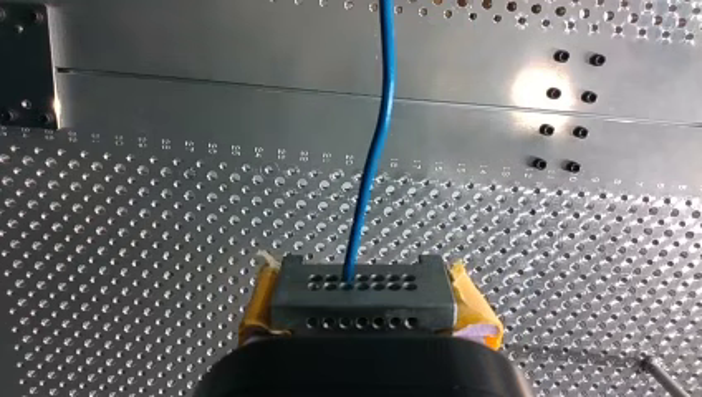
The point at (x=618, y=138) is 0.000m above the table.
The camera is 0.433m above the table.
